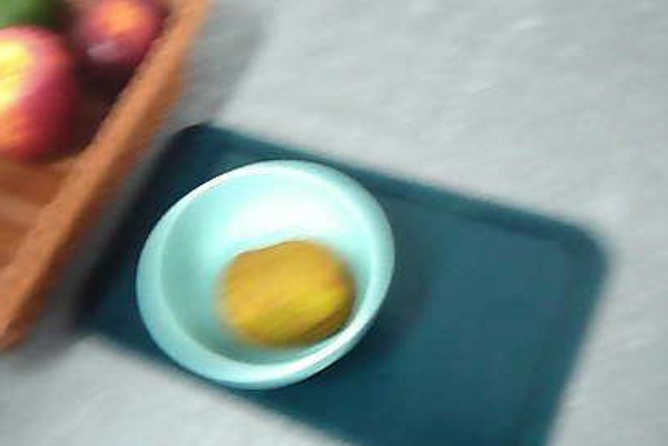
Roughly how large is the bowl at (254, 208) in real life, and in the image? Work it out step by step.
True size ≈ 12.8 cm
Edges: (151, 333), (382, 217)
Size in the image = √((382 - 151)² + (333 - 217)²) = 258 px
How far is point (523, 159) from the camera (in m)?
0.426
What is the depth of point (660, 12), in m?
0.449
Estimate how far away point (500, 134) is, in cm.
43.6
